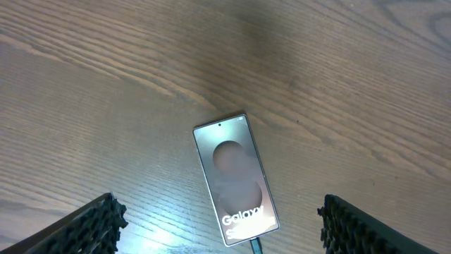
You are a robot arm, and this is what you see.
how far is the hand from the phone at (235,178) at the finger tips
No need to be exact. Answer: About 0.22 metres
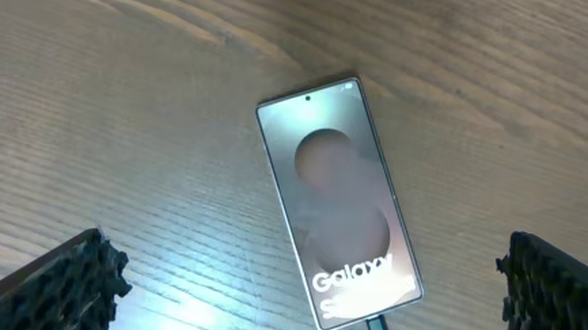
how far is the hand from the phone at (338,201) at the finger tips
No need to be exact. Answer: About 0.22 metres
